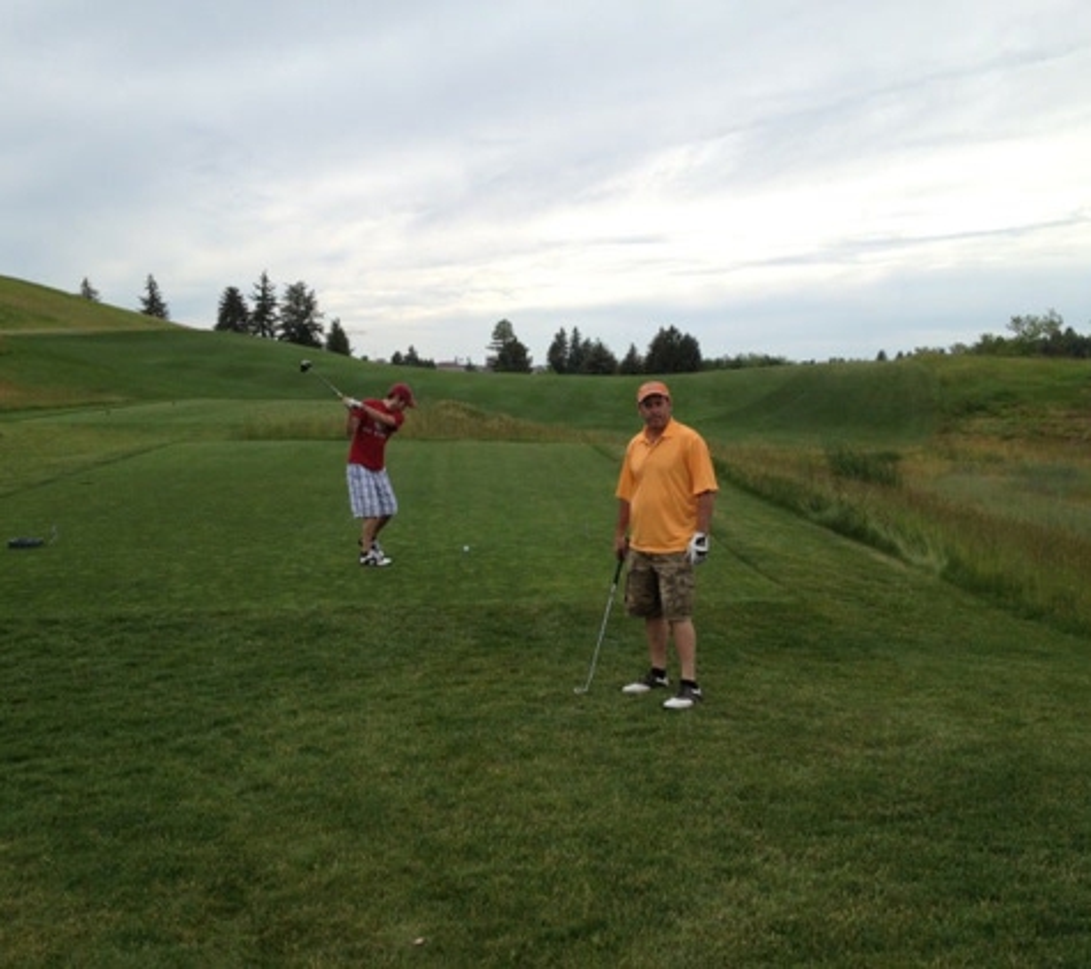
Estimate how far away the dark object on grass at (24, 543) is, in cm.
1057.8
